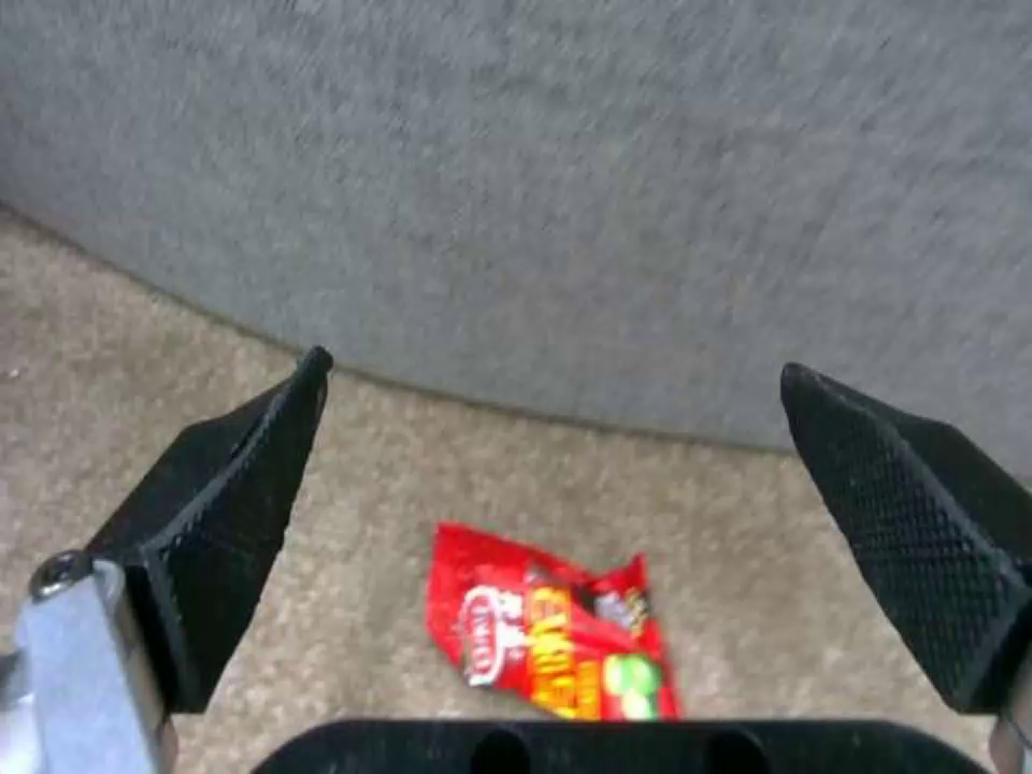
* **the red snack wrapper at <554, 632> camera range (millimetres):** 154
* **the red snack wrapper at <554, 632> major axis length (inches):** 2.8
